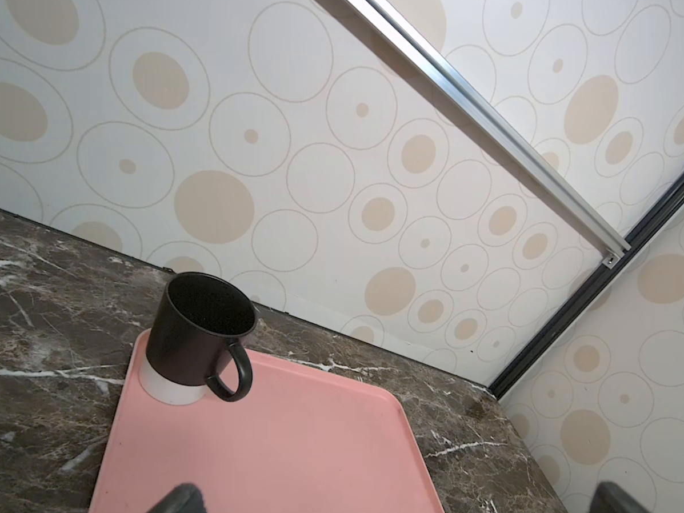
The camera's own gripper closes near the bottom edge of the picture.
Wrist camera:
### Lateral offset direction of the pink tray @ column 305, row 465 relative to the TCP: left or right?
Pretty sure it's left.

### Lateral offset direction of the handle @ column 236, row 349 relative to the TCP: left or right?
Pretty sure it's left.

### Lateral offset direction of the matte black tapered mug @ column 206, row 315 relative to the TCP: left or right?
Pretty sure it's left.

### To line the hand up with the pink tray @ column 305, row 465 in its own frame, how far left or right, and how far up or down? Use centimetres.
Shift 9.9 cm left and 27.0 cm down.

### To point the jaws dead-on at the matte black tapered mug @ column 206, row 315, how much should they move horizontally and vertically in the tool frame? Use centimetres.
Shift 20.1 cm left and 12.3 cm down.

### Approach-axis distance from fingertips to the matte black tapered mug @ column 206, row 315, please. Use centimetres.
29.3 cm or so.

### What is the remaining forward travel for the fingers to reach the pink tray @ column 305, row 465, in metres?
The pink tray @ column 305, row 465 is 0.235 m ahead.

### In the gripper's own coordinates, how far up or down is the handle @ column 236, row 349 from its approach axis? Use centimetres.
Shift 12.4 cm down.

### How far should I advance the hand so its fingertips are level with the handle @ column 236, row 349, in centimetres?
About 23.7 cm, forward only.

